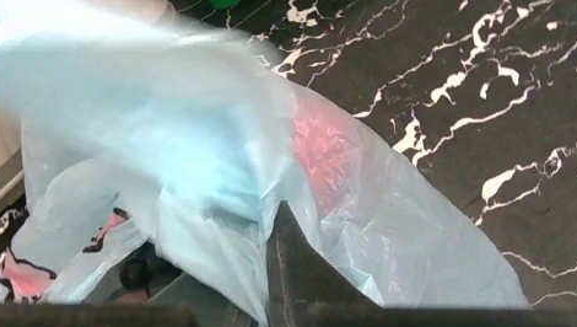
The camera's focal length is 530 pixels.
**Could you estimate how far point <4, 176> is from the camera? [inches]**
13.2 in.

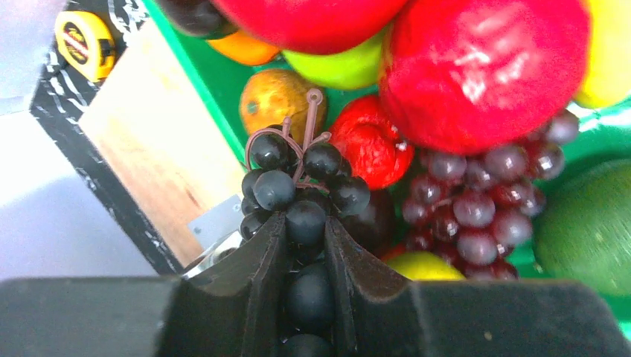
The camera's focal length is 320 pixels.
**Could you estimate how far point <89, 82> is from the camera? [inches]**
14.0 in.

